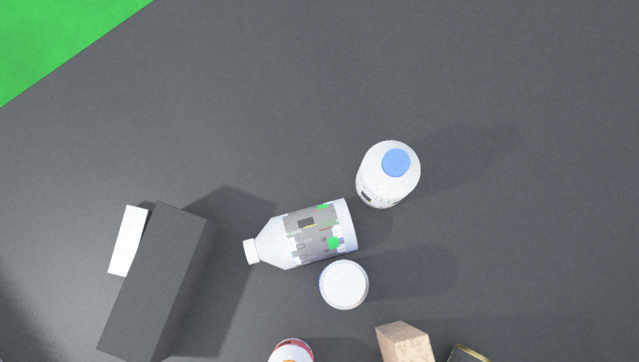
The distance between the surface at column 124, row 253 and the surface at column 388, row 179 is 337 mm.
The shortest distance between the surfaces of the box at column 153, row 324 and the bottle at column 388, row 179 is 180 mm.
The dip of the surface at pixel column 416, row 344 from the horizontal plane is 0°.
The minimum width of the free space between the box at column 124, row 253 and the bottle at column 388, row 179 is 261 mm.
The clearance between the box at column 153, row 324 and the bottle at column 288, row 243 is 36 mm.
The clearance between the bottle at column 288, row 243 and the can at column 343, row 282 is 8 mm.
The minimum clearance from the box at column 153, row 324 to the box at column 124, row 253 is 16 mm.
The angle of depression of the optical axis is 82°.
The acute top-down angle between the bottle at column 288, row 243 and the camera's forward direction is 71°.
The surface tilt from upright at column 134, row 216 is 90°.
